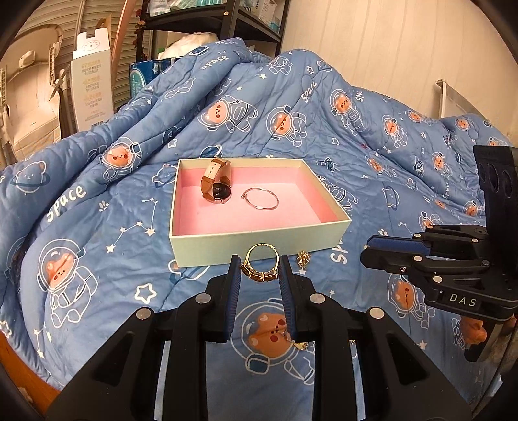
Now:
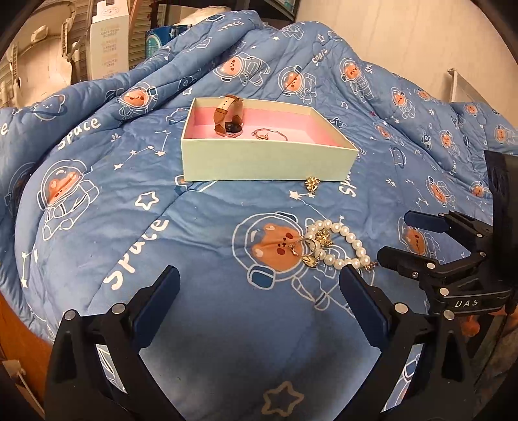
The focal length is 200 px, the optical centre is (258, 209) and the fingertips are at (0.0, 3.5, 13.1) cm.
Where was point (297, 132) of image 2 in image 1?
[288, 187]
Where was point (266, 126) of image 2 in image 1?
[256, 183]
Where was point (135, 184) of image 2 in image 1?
[130, 272]
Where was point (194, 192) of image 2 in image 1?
[188, 281]
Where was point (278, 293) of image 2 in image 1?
[273, 377]
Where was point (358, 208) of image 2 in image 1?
[349, 276]
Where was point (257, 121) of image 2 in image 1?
[246, 179]
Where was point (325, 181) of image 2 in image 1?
[316, 251]
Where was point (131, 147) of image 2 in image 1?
[120, 223]
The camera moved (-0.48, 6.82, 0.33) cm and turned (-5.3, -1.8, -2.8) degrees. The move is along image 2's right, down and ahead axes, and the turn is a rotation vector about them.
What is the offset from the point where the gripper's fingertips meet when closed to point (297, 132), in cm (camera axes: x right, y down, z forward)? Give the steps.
In image 1: (288, 187)
Lens distortion: too large to triangulate
Depth ~ 32.4 cm
Right of the camera ~ 6.8 cm
Down from the camera ~ -13.2 cm
Offset = (right, down, depth) - fingertips = (6.8, -13.2, 32.4) - (0.0, 3.5, 13.1) = (6.8, -16.7, 19.3) cm
Between the fingers? no
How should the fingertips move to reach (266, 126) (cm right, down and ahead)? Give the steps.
In image 1: (256, 183)
Lens distortion: too large to triangulate
Depth ~ 31.9 cm
Right of the camera ~ 1.5 cm
Down from the camera ~ -14.1 cm
Offset = (right, down, depth) - fingertips = (1.5, -14.1, 31.9) - (0.0, 3.5, 13.1) = (1.5, -17.6, 18.8) cm
Between the fingers? no
